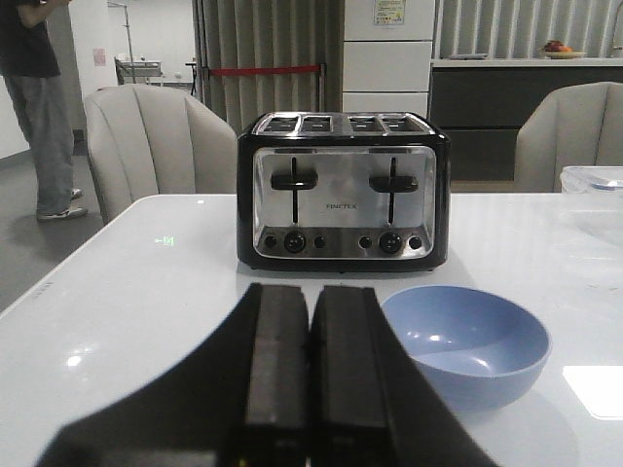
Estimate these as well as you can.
> farther from camera: the surface at column 153, row 175 than the surface at column 106, row 431? Yes or no?
yes
> Please tell me the depth of the surface at column 91, row 114 as seen from the camera.
approximately 1.397 meters
> Less than 0.87 meters from the camera: is that where the surface at column 5, row 426 is? Yes or no?
yes
> dist the surface at column 106, row 431 to the surface at column 153, row 175?
approximately 1.573 meters
> What's the distance from my viewpoint to the surface at column 475, row 432?
approximately 0.355 meters
